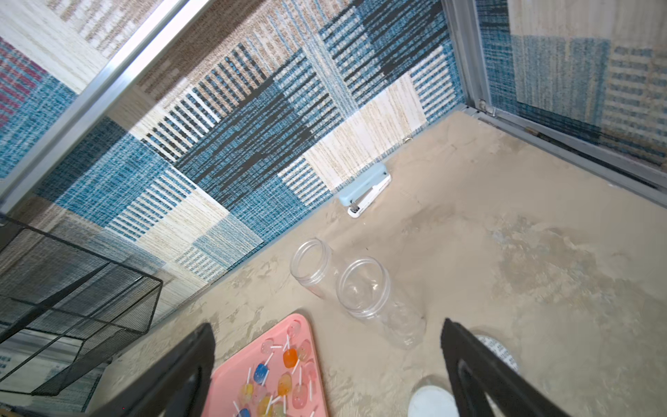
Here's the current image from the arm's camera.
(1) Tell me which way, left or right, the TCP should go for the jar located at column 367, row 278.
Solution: right
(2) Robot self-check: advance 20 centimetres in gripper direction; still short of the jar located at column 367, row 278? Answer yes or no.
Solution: no
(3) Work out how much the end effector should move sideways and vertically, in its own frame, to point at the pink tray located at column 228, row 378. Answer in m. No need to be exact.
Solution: left by 0.18 metres; down by 0.33 metres
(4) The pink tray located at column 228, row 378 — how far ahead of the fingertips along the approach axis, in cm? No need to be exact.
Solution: ~17 centimetres
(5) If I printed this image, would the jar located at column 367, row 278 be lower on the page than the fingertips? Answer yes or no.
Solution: no
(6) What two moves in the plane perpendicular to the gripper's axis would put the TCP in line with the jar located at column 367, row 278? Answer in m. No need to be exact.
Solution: right by 0.04 metres; down by 0.08 metres
